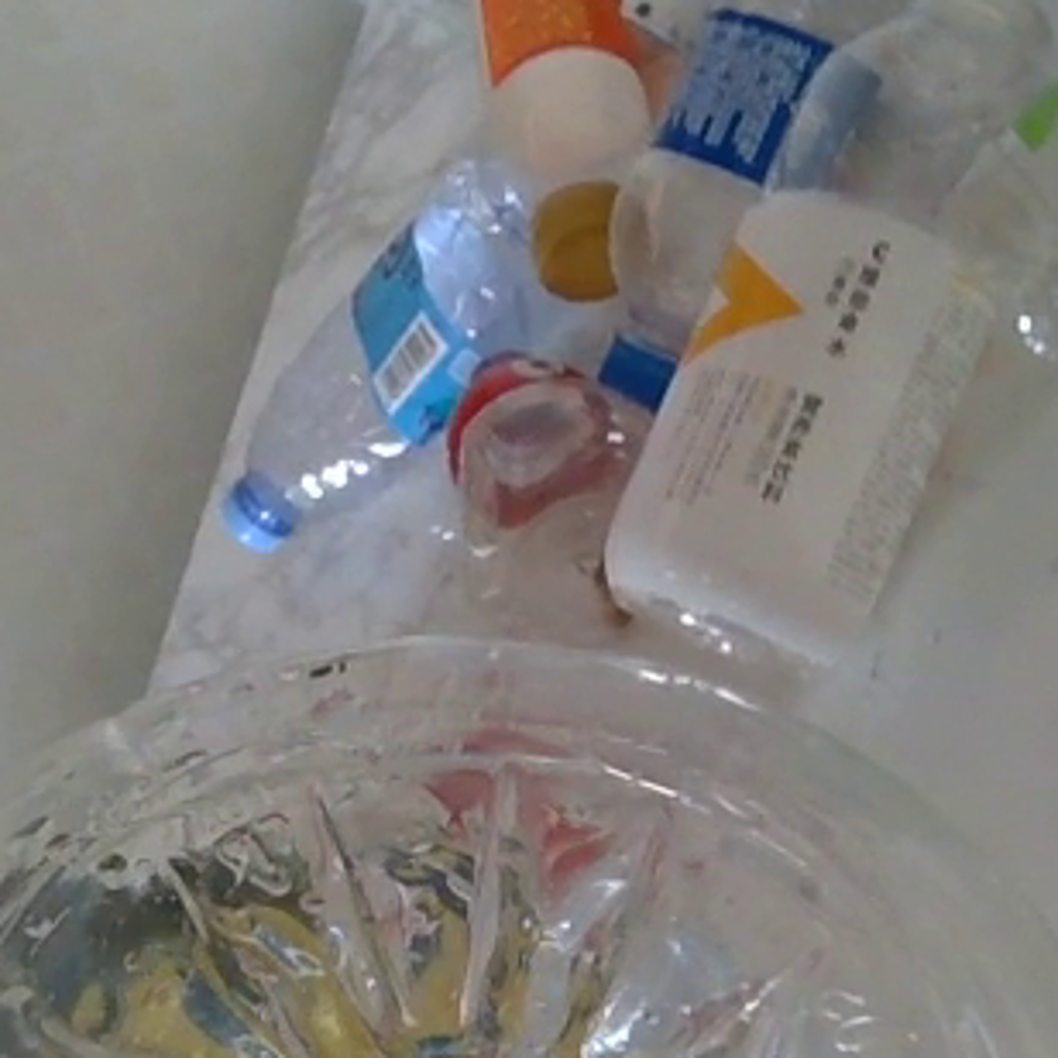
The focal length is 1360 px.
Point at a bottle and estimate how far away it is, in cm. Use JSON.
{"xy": [781, 475], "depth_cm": 30.5}
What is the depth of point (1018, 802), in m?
0.30
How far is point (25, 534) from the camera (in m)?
0.76
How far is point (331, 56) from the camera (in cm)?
85.1
